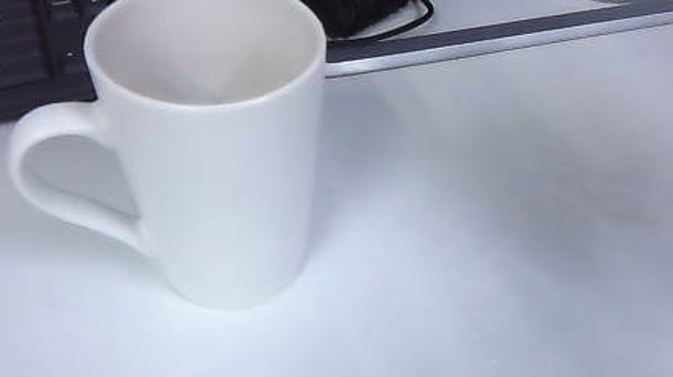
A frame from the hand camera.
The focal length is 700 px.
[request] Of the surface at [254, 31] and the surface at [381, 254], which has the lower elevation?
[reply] surface at [381, 254]
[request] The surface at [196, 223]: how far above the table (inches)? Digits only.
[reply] 2.5
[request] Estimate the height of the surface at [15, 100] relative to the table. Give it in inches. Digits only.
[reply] 0.7
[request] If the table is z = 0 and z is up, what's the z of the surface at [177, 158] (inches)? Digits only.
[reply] 4.0
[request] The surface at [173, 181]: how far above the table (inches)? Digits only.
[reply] 3.4
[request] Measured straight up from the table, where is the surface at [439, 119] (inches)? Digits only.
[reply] 0.0
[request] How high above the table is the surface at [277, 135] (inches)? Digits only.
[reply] 4.2
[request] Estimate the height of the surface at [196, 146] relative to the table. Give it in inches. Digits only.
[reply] 4.2
